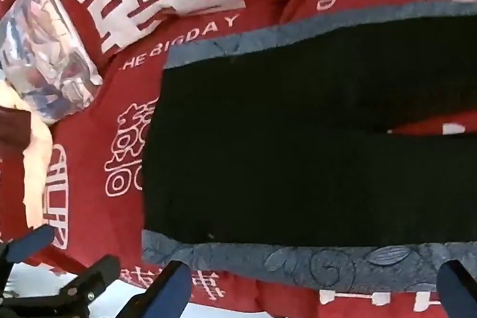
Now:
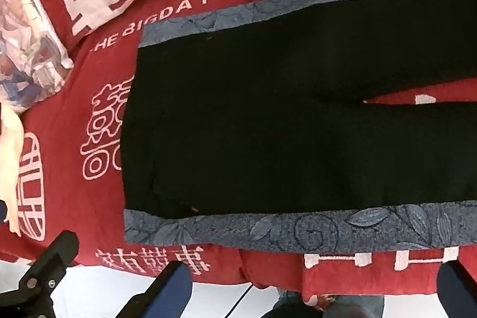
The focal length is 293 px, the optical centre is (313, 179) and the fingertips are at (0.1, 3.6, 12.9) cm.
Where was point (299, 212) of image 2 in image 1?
[315, 246]
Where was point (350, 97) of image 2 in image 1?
[374, 125]
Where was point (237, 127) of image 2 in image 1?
[257, 154]
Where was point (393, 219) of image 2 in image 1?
[415, 258]
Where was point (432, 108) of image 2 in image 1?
[459, 138]
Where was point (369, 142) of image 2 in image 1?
[391, 175]
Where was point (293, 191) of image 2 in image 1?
[310, 223]
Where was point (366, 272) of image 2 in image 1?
[384, 311]
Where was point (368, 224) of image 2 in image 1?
[387, 263]
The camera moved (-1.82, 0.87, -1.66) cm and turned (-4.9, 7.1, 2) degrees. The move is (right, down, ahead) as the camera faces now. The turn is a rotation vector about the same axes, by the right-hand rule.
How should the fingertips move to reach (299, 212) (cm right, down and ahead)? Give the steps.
In image 1: (315, 246)
Lens distortion: small
With the camera's turn undone = (315, 246) rotated by (4.9, -7.1, -2) degrees = (281, 221)
Parallax in x = 281 - 299 = -18 px
Pixels from centre = 281 - 313 = -32 px
Depth = (focal length × move right - pixels from centre × move ahead) / parallax = (293 × (-1.82) - (-32) × (-1.66)) / (-18) = (-533.26 - 53.12) / (-18) = -586.38 / (-18) = 32.6 cm
Right of the camera = (x - centre x) × depth / focal length = (299 - 313) × 32.6 / 293 = -1.6 cm
Down from the camera = (y - centre y) × depth / focal length = (212 - 179) × 32.6 / 293 = 3.7 cm
From the fingertips = (right, down, depth) - fingertips = (-1.6, 3.7, 32.6) - (0.1, 3.6, 12.9) = (-1.7, 0.1, 19.7) cm
Between the fingers? no
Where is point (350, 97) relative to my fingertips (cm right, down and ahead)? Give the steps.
In image 1: (374, 125)
Lens distortion: small
With the camera's turn undone = (374, 125) rotated by (4.9, -7.1, -2) degrees = (335, 98)
Parallax in x = 335 - 350 = -15 px
Pixels from centre = 335 - 313 = 22 px
Depth = (focal length × move right - pixels from centre × move ahead) / parallax = (293 × (-1.82) - 22 × (-1.66)) / (-15) = (-533.26 - (-36.52)) / (-15) = -496.74 / (-15) = 33.1 cm
Right of the camera ≈ 4.3 cm
Down from the camera ≈ -9.7 cm
From the fingertips = (right, down, depth) - fingertips = (4.3, -9.7, 33.1) - (0.1, 3.6, 12.9) = (4.2, -13.3, 20.2) cm
Between the fingers? no
